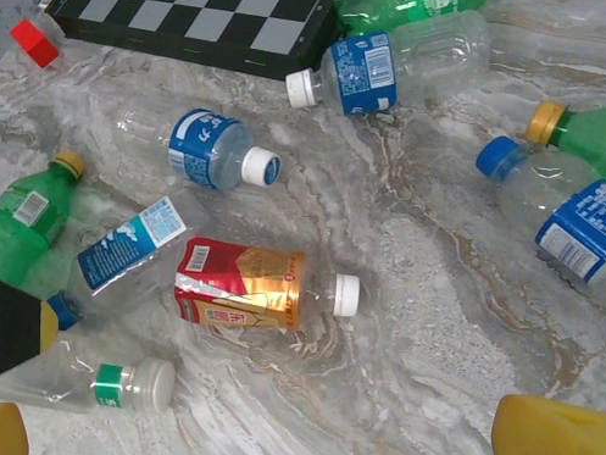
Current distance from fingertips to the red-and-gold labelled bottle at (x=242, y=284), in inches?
9.4 inches.

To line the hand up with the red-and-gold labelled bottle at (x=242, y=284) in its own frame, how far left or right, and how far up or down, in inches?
0.3 inches left, then 3.8 inches down.

